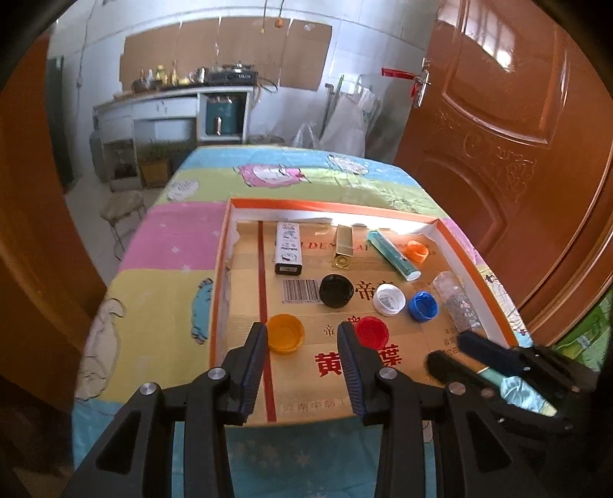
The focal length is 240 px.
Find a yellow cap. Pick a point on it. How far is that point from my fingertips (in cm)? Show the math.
Where the fingertips would meet: pixel (303, 329), depth ≈ 13.1 cm
Yellow cap: pixel (285, 332), depth ≈ 17.6 cm
Forward = object depth − fingertip depth = 17.6 − 13.1 = 4.5 cm
Right of the fingertips ≈ -1.4 cm
Down from the fingertips ≈ 1.5 cm
Straight-line distance = √(forward² + right² + down²) = √(4.5² + (-1.4)² + 1.5²) = 4.9 cm
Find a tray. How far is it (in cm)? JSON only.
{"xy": [456, 249], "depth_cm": 27.9}
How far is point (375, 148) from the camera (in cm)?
140.7
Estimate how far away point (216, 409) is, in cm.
6.3
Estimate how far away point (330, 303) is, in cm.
20.2
